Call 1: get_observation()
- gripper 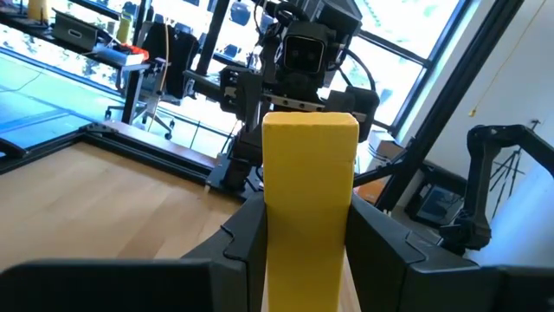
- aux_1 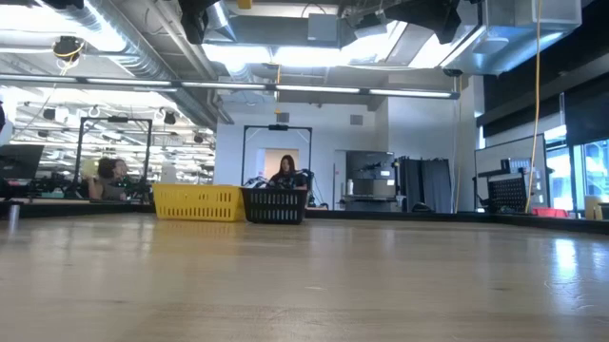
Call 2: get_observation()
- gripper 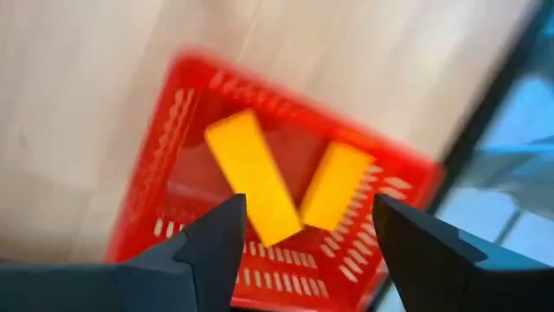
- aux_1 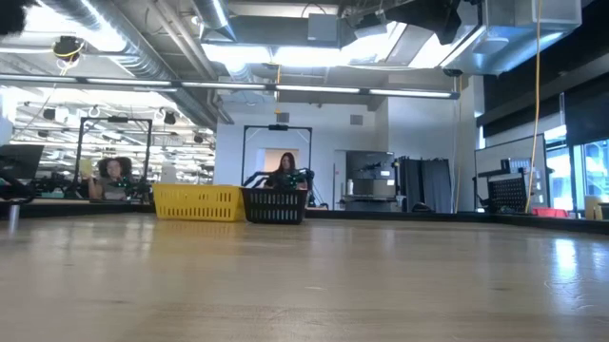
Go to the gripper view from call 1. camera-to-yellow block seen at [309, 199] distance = 9.7 centimetres
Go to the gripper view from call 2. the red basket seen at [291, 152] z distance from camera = 20.4 centimetres
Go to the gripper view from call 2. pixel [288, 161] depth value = 20.5 centimetres
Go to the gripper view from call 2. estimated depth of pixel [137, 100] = 16.1 centimetres
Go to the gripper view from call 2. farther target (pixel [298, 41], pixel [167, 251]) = pixel [298, 41]
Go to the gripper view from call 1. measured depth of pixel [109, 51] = 179.0 centimetres
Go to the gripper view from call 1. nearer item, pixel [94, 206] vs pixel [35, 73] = pixel [94, 206]
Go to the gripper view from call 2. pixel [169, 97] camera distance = 12.9 centimetres
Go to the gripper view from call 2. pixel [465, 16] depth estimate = 22.0 centimetres
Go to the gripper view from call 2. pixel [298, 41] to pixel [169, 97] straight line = 9.5 centimetres
